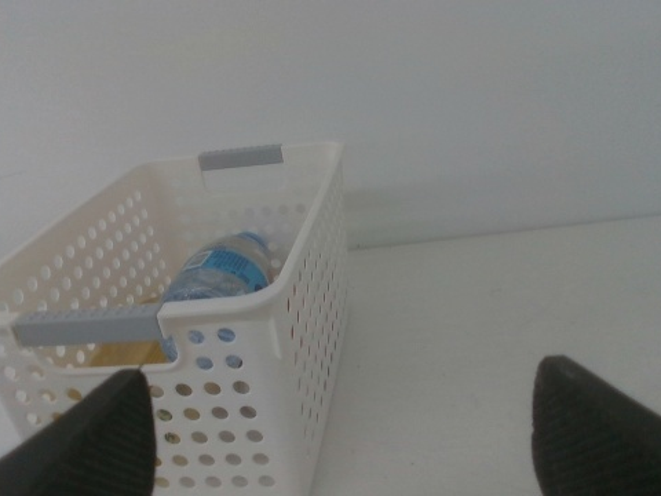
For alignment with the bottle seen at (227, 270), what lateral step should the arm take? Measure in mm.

Left 65mm

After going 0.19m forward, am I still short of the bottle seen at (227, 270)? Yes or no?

Yes

